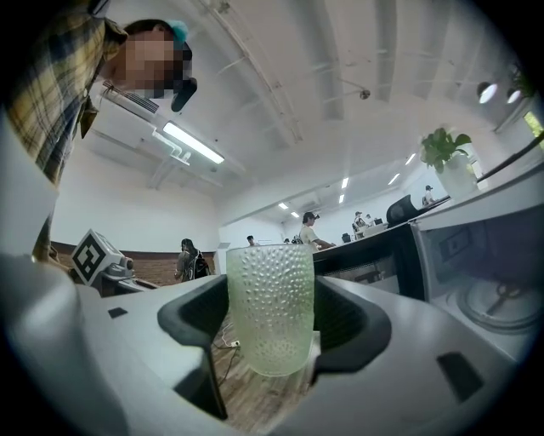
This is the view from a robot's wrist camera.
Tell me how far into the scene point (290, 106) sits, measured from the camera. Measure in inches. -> 77.7 in.
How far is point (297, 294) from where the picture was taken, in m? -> 0.094 m.
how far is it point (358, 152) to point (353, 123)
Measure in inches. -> 32.6 in.
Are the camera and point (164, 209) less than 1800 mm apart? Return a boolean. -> False
